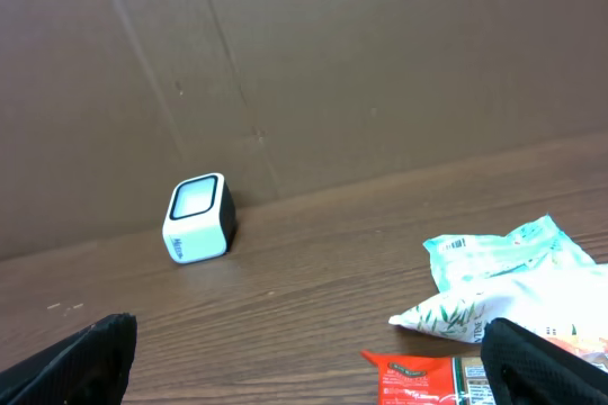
(1) From the fingertips, how far forward (along the gripper axis) is the white packet at (x=599, y=299) in cm? Reply in plain English.
Solution: The white packet at (x=599, y=299) is 13.7 centimetres ahead.
(2) fingertips—the teal packet at (x=472, y=258) distance in cm? Reply in plain English.
Solution: Close to 28.9 centimetres.
(3) In order to align with the white packet at (x=599, y=299), should the arm translate left or right? Reply in plain English.
Solution: Right, I think.
